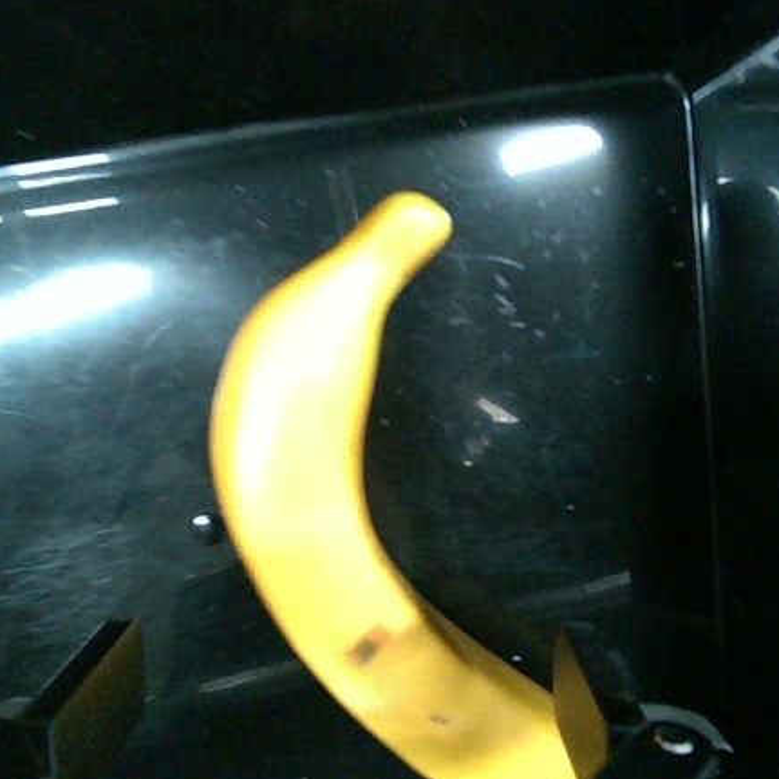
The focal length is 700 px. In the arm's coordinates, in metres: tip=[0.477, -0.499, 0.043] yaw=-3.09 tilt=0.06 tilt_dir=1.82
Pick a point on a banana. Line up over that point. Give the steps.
Banana: pixel (324, 532)
Where the gripper would land: (349, 651)
Gap right in the picture ≈ -0.006 m
Gap up in the picture ≈ 0.028 m
Picture right, in the arm's axes = (cos(yaw), sin(yaw)) = (cos(-3.09), sin(-3.09)) = (-0.999, -0.052)
Picture up, in the arm's axes = (-sin(yaw), cos(yaw)) = (0.052, -0.999)
Move = gap right × picture right + gap up × picture up = -0.006 × (-0.999, -0.052) + 0.028 × (0.052, -0.999) = (0.007, -0.028) m
Goal = tip + move = (0.477, -0.499) + (0.007, -0.028) = (0.484, -0.527) m
Length of the move = √(0.007² + (-0.028)²) = 0.029 m
Lined up before moving (within 0.02 m)? 0.029 ≥ 0.02, so no
